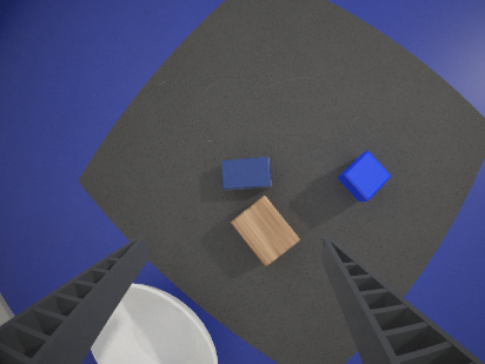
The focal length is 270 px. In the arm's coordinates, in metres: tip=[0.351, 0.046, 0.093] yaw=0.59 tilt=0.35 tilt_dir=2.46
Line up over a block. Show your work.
Block: at (265, 231)
Going straight down, the gripper lands at: (256, 231)
Error right in the image: about 0.006 m
Error up in the image: about 0.001 m
Image right, in the arm's axes = (cos(yaw), sin(yaw)) = (cos(0.59), sin(0.59)) = (0.831, 0.556)
Image up, in the arm's axes = (-sin(yaw), cos(yaw)) = (-0.556, 0.831)
Move = error right * image right + error up * image up = 0.006 * (0.831, 0.556) + 0.001 * (-0.556, 0.831) = (0.004, 0.004) m
Goal = tip + move = (0.351, 0.046) + (0.004, 0.004) = (0.355, 0.050) m
Length of the move = sqrt(0.004^2 + 0.004^2) = 0.006 m
Lined up to begin with (within 0.02 m)? 0.006 < 0.02, so yes
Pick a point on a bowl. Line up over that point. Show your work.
Bowl: at (157, 350)
Going straight down, the gripper lands at: (256, 231)
Error right in the image: about -0.099 m
Error up in the image: about -0.125 m
Image right, in the arm's axes = (cos(yaw), sin(yaw)) = (cos(0.59), sin(0.59)) = (0.831, 0.556)
Image up, in the arm's axes = (-sin(yaw), cos(yaw)) = (-0.556, 0.831)
Move = error right * image right + error up * image up = -0.099 * (0.831, 0.556) + (-0.125) * (-0.556, 0.831) = (-0.013, -0.159) m
Goal = tip + move = (0.351, 0.046) + (-0.013, -0.159) = (0.338, -0.113) m
Length of the move = sqrt((-0.013)^2 + (-0.159)^2) = 0.160 m
Lined up to begin with (within 0.02 m)? 0.160 >= 0.02, so no
